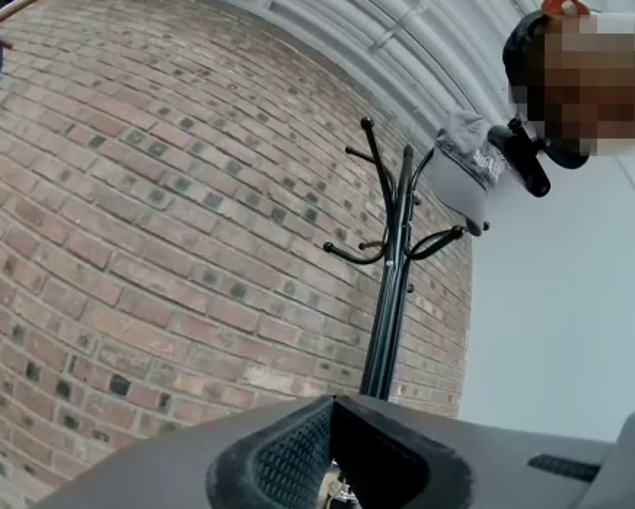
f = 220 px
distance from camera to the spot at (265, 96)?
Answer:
717 mm
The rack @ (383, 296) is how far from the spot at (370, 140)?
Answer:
261 mm
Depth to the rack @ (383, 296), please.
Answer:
344 mm
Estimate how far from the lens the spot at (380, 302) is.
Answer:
341 mm
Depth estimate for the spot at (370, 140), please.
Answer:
348 mm
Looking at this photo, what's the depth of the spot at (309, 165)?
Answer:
722 mm
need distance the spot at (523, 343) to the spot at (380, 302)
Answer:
1027 mm
